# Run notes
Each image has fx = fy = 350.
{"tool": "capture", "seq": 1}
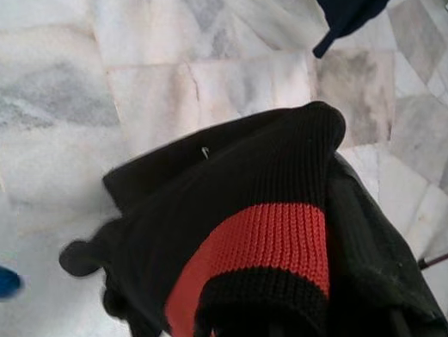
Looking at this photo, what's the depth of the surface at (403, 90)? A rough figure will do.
Maybe 1.17 m.
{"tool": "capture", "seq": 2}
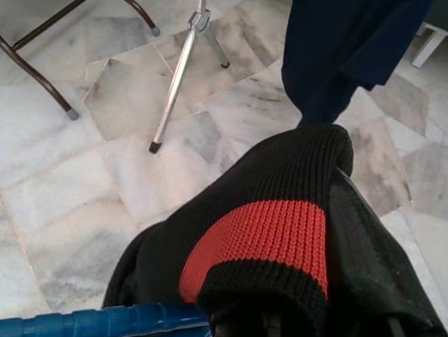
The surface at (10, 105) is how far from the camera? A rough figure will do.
1.05 m.
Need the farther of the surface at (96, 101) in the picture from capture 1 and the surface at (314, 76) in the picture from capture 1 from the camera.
That's the surface at (314, 76) in the picture from capture 1.
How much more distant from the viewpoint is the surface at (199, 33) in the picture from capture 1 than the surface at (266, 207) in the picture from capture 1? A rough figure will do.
The surface at (199, 33) in the picture from capture 1 is farther by 0.87 m.
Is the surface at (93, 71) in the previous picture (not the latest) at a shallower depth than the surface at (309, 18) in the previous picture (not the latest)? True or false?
true
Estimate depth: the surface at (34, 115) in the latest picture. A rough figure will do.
Roughly 1.04 m.
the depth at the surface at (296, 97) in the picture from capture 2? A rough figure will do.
The surface at (296, 97) in the picture from capture 2 sits about 0.94 m away.
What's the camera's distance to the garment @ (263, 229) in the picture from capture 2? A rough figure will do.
The camera is 0.06 m from the garment @ (263, 229) in the picture from capture 2.
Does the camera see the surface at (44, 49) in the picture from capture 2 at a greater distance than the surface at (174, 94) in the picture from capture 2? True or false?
true
